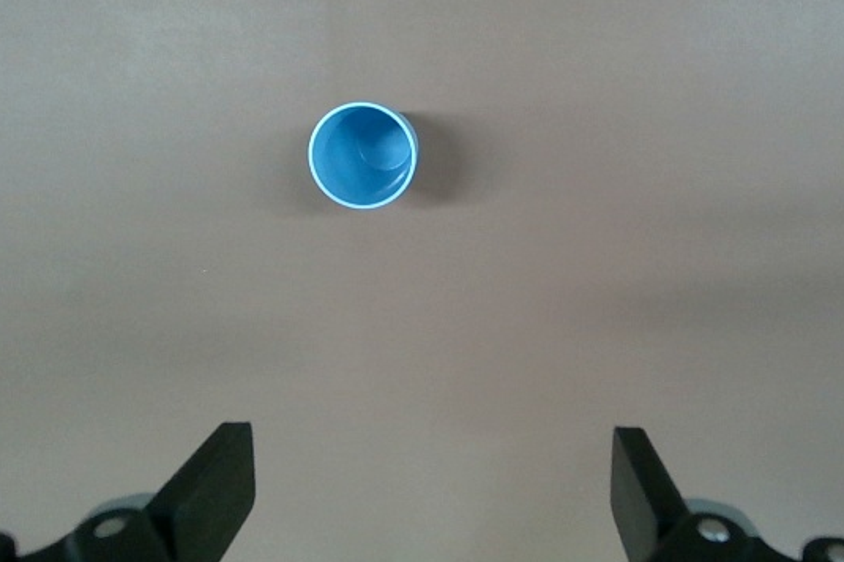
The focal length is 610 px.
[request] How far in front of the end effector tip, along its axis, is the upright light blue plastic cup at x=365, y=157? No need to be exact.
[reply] 39 cm
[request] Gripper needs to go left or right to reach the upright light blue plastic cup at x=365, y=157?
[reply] Left
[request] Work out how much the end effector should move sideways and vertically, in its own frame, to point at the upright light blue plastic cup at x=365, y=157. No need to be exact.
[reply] 9 cm left; 7 cm up
